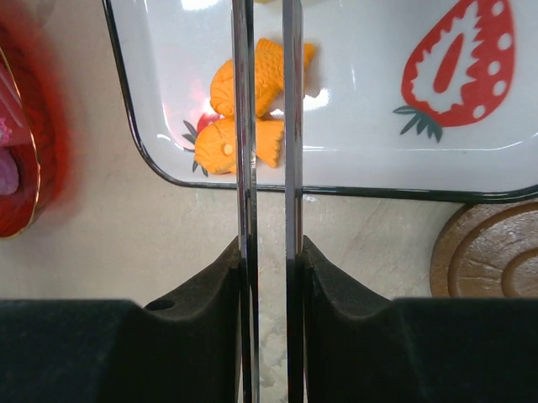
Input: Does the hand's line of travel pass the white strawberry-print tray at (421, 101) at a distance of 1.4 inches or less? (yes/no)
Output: No.
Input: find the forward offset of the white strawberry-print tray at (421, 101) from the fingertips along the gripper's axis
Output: 0.061 meters.
